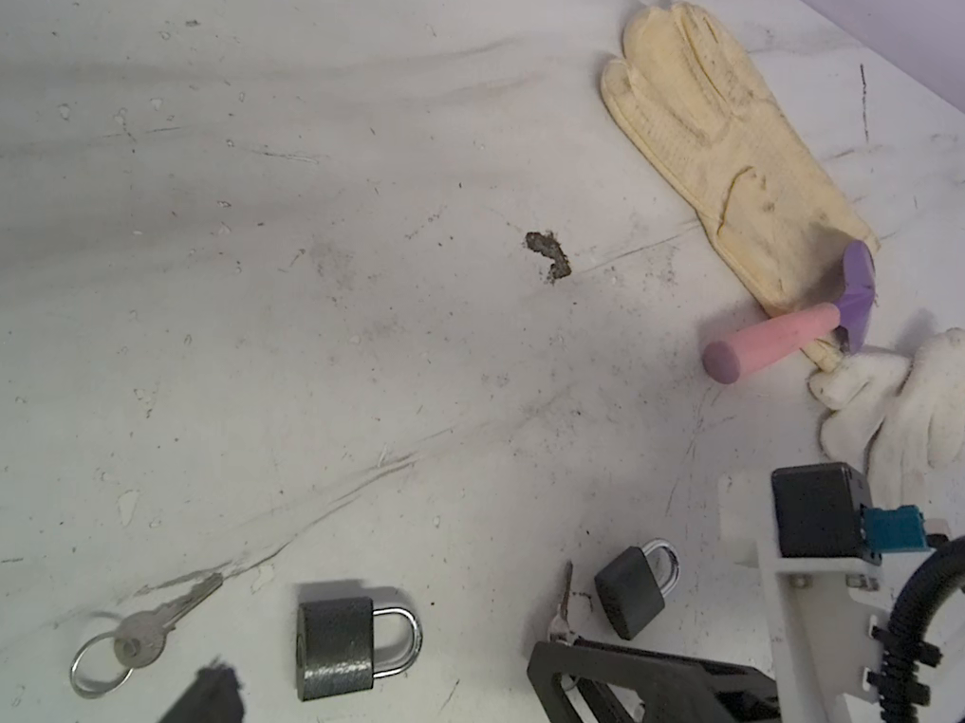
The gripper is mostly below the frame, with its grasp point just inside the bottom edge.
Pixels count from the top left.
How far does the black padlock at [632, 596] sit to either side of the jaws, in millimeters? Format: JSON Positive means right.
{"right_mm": 90}
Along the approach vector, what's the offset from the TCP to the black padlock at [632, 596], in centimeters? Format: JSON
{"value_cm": 16.6}
